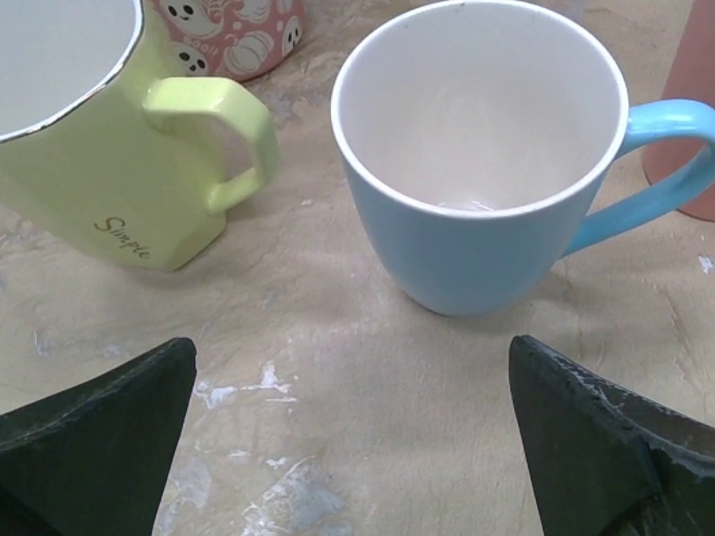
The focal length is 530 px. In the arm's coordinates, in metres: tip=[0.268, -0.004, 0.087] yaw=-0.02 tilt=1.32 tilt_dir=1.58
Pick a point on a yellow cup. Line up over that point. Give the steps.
Yellow cup: at (72, 116)
Going straight down, the gripper lands at: (381, 408)
Error right in the picture ≈ -0.077 m
Error up in the picture ≈ 0.060 m
Picture right, in the arm's axes = (cos(yaw), sin(yaw)) = (cos(-0.02), sin(-0.02)) = (1.000, -0.020)
Picture up, in the arm's axes = (-sin(yaw), cos(yaw)) = (0.020, 1.000)
Move = error right * picture right + error up * picture up = -0.077 * (1.000, -0.020) + 0.060 * (0.020, 1.000) = (-0.076, 0.062) m
Goal = tip + move = (0.268, -0.004) + (-0.076, 0.062) = (0.192, 0.058) m
Distance to move = sqrt((-0.076)^2 + 0.062^2) = 0.098 m
Already lined up (within 0.02 m)? 0.098 >= 0.02, so no
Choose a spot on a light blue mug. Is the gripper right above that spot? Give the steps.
Light blue mug: at (483, 118)
Going straight down, the gripper lands at: (381, 408)
Error right in the picture ≈ 0.047 m
Error up in the picture ≈ 0.094 m
Picture right, in the arm's axes = (cos(yaw), sin(yaw)) = (cos(-0.02), sin(-0.02)) = (1.000, -0.020)
Picture up, in the arm's axes = (-sin(yaw), cos(yaw)) = (0.020, 1.000)
Move = error right * picture right + error up * picture up = 0.047 * (1.000, -0.020) + 0.094 * (0.020, 1.000) = (0.049, 0.093) m
Goal = tip + move = (0.268, -0.004) + (0.049, 0.093) = (0.317, 0.089) m
Distance to move = sqrt(0.049^2 + 0.093^2) = 0.105 m
Lined up (within 0.02 m)? 0.105 >= 0.02, so no
